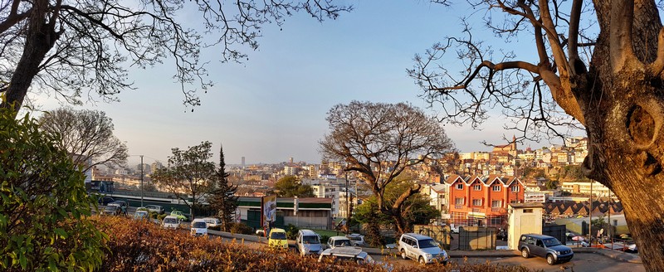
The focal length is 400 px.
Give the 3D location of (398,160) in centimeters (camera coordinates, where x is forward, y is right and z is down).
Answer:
(2086, 345, 127)

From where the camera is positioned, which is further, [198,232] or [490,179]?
[490,179]

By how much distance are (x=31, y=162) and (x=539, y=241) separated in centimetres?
1759

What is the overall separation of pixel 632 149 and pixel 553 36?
1.29 metres

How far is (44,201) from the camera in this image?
246cm

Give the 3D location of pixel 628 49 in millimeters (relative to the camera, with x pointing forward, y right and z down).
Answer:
(3029, 2228, -651)

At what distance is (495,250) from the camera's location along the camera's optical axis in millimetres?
18547

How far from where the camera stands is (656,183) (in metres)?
2.93

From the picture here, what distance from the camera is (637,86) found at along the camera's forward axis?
2.96m

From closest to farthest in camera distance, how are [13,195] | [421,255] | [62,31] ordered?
1. [13,195]
2. [62,31]
3. [421,255]

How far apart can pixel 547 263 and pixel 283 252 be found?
1445 centimetres

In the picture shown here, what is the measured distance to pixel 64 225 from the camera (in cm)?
265

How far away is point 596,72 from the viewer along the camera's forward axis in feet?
11.0

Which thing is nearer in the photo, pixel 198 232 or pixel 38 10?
pixel 38 10

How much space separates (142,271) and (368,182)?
61.7ft

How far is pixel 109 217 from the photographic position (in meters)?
7.93

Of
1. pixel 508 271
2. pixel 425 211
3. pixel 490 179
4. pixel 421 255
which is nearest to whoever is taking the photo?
pixel 508 271

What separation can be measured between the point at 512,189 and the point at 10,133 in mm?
49957

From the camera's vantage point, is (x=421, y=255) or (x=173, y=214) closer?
(x=421, y=255)

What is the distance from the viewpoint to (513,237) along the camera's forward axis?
19.5m

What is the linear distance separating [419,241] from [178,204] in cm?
3499

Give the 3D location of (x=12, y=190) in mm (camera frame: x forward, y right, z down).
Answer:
(2268, -1798, 306)

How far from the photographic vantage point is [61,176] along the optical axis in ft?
8.43
